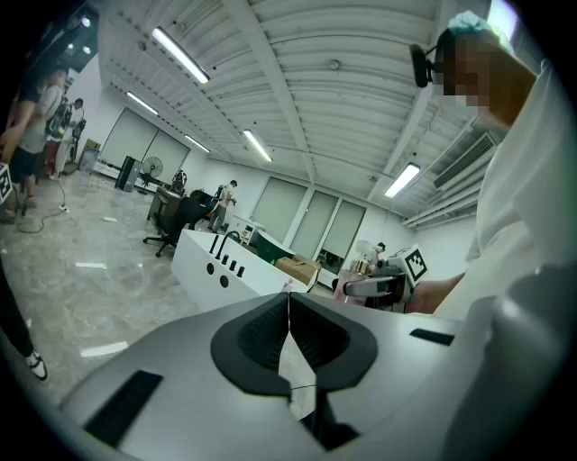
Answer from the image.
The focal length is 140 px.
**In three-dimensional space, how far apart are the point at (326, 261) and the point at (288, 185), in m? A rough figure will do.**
2.76 metres.

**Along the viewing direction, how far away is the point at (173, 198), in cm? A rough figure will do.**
194 centimetres.

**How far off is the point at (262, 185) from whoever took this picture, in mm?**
4659 millimetres.

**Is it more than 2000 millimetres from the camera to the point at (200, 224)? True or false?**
True.

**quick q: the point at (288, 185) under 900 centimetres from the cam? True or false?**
True.

